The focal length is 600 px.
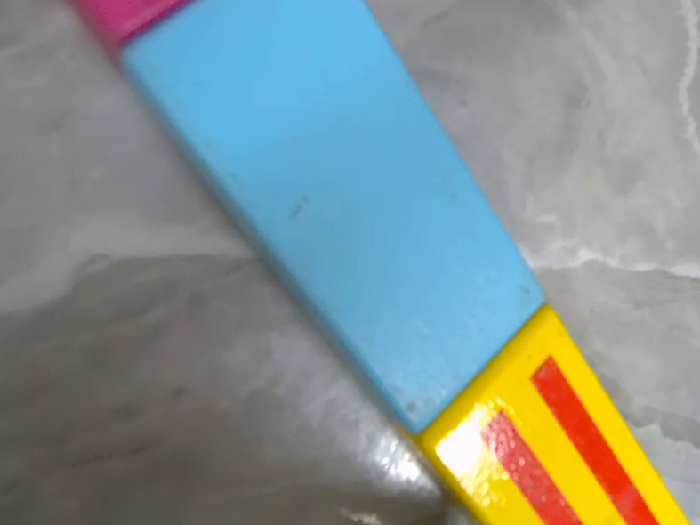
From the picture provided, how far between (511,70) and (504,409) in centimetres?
5.3

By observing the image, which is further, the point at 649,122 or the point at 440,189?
the point at 649,122

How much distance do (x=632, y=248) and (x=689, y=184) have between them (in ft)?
0.063

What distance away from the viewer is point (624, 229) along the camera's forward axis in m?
0.108

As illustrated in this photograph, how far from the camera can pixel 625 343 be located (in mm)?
110

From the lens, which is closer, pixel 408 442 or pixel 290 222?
pixel 290 222

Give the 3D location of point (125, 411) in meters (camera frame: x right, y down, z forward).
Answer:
(-0.029, 0.019, 0.086)

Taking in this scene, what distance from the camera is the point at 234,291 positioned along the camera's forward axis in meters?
0.089

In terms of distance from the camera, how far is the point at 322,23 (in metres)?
0.076

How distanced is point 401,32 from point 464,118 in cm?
1.6

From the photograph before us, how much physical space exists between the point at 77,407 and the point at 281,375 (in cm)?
2.6

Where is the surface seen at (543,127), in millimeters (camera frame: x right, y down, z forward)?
(34, -22, 102)

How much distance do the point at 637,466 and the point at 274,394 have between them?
61 mm

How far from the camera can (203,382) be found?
88 mm

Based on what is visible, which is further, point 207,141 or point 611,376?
point 611,376

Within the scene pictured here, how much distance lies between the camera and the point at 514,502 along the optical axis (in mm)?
88

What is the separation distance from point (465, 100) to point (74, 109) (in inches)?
2.21

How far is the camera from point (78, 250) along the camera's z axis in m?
0.083

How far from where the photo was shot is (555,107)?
0.103 metres

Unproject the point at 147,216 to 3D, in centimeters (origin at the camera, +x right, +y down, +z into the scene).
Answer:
(-2.6, -0.6, 8.5)

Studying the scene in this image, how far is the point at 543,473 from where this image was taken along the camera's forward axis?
8.9 cm
